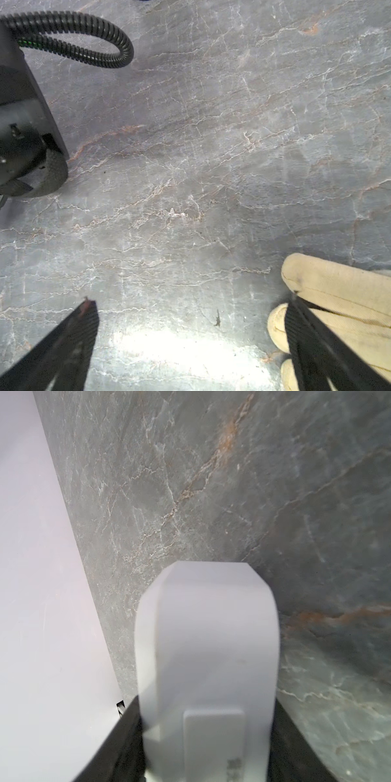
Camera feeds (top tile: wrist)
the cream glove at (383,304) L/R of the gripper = Right
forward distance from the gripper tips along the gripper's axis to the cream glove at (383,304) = 4.9 cm
